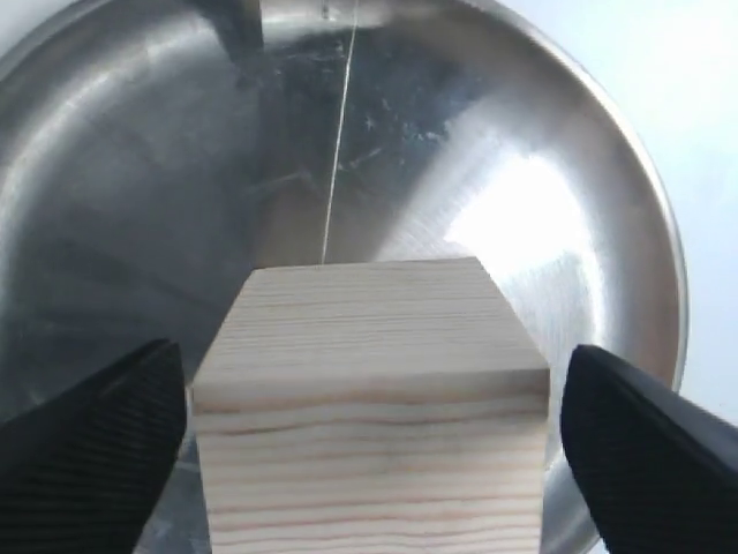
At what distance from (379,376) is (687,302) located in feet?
0.444

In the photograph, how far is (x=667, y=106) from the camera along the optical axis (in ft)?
0.616

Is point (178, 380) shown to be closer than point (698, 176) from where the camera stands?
Yes

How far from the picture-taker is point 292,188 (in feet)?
0.615

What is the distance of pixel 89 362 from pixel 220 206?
7.5 centimetres

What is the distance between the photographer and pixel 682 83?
185 mm

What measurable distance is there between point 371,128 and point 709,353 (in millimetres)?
154

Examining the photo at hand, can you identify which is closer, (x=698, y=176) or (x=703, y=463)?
(x=703, y=463)

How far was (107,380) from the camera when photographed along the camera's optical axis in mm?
95

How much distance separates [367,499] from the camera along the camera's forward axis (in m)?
0.114

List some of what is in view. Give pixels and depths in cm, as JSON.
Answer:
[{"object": "cube", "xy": [369, 404], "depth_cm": 10.9}, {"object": "plate", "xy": [140, 173], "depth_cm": 18.2}]

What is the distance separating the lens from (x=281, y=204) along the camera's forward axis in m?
0.189

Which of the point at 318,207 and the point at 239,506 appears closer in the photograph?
the point at 239,506

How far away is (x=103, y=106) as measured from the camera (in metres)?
0.174

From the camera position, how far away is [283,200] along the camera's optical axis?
0.619ft

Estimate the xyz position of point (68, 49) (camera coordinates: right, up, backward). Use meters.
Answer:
(-0.085, 0.058, -0.164)

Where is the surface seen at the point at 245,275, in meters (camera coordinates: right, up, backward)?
(-0.042, -0.008, -0.197)

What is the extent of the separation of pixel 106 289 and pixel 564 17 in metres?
0.172
